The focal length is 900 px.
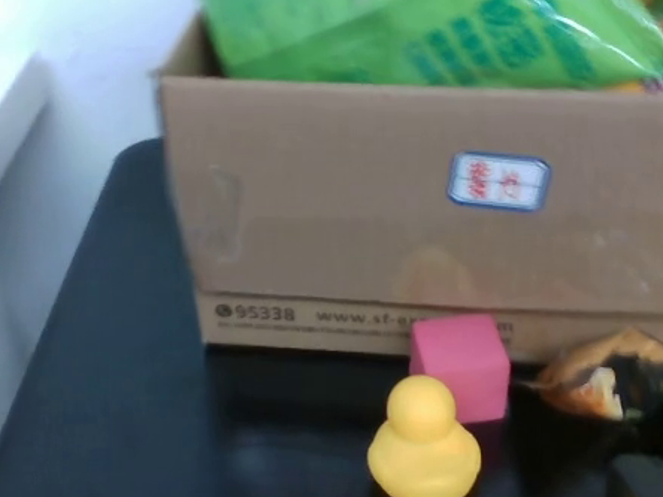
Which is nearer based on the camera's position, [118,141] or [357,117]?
[357,117]

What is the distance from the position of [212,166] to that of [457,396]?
14.6 centimetres

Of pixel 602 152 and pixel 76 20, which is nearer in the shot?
pixel 602 152

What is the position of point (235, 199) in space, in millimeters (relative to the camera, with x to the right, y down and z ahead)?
(-41, -21, 381)

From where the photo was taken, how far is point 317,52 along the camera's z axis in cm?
37.9

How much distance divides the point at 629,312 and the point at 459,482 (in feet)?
0.36

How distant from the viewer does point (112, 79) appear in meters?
0.63

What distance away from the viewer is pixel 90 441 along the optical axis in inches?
16.31

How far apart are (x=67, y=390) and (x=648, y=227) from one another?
280 mm

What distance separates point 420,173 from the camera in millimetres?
362

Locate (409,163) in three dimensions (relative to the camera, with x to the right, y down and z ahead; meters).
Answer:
(0.031, -0.034, 0.359)

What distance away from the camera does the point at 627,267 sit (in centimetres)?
38.6

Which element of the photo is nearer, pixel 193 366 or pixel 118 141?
pixel 193 366

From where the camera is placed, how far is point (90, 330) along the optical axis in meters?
0.48

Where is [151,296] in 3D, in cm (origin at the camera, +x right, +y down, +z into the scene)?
(-10.0, 2.7, 49.8)

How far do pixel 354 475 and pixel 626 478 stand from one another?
29.4cm

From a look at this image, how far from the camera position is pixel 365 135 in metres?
0.35

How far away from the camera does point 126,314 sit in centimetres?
48.6

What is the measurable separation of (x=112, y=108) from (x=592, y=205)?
386 mm

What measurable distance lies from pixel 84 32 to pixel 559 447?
0.41 m

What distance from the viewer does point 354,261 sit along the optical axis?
39.8 cm
